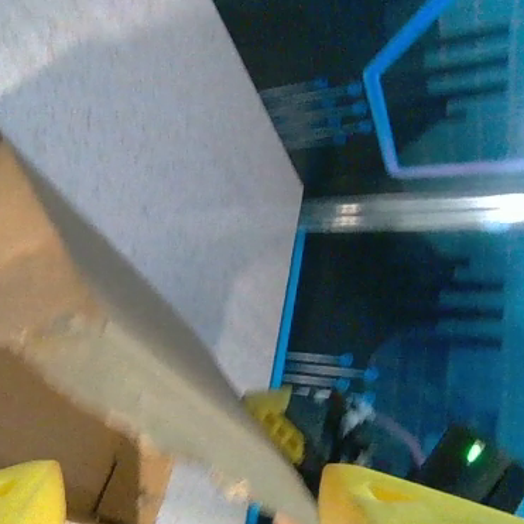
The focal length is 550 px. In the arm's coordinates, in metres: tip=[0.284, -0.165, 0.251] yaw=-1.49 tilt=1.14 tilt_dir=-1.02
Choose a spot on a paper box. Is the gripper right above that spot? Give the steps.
Paper box: pixel (2, 335)
Going straight down, the gripper lands: left of the picture
Error right in the picture ≈ 0.066 m
Error up in the picture ≈ 0.012 m
Picture right, in the arm's axes = (cos(yaw), sin(yaw)) = (cos(-1.49), sin(-1.49)) = (0.081, -0.997)
Picture up, in the arm's axes = (-sin(yaw), cos(yaw)) = (0.997, 0.081)
Move = error right × picture right + error up × picture up = 0.066 × (0.081, -0.997) + 0.012 × (0.997, 0.081) = (0.017, -0.065) m
New position = tip + move = (0.284, -0.165) + (0.017, -0.065) = (0.301, -0.230) m
Length of the move = √(0.017² + (-0.065)²) = 0.067 m
Lined up (within 0.02 m)? 0.067 ≥ 0.02, so no
